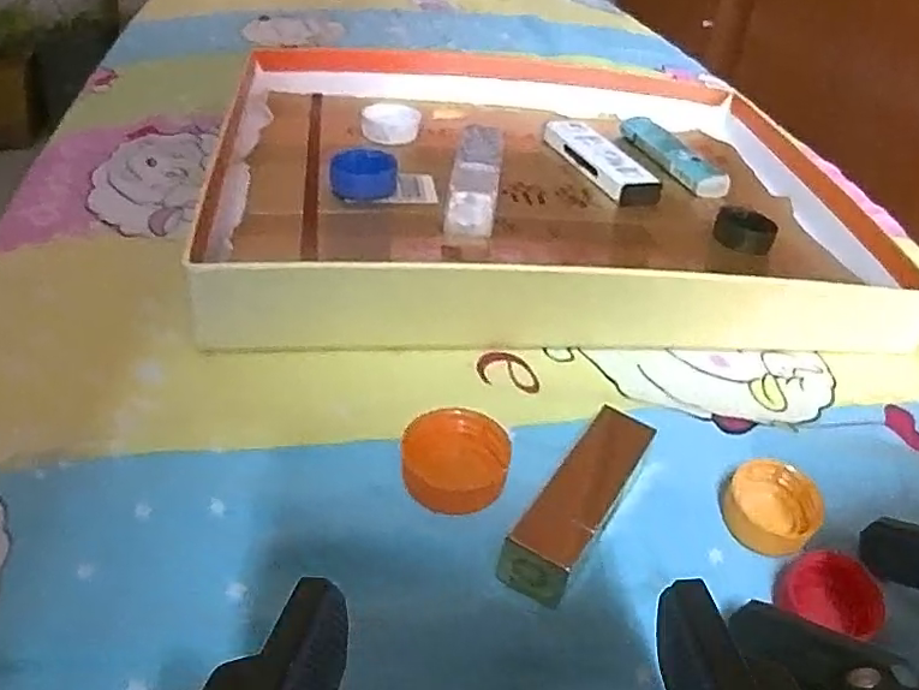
Sweeping your eyes across from the left edge, would the yellow-orange cap @ (770, 503) be seen before or after the midpoint?

after

Which side edge, left or right, would the red cap @ (830, 593) leave the frame through if it took the shortest horizontal path out?

right

Suppose you stand behind the camera facing the same way. Which shoulder, right or left, is the yellow-orange cap @ (770, 503) farther from?

left

Suppose the image were accidentally flipped horizontally. Would the orange cap @ (455, 464) then show up to the left or right of the red cap @ (830, 593)?

right

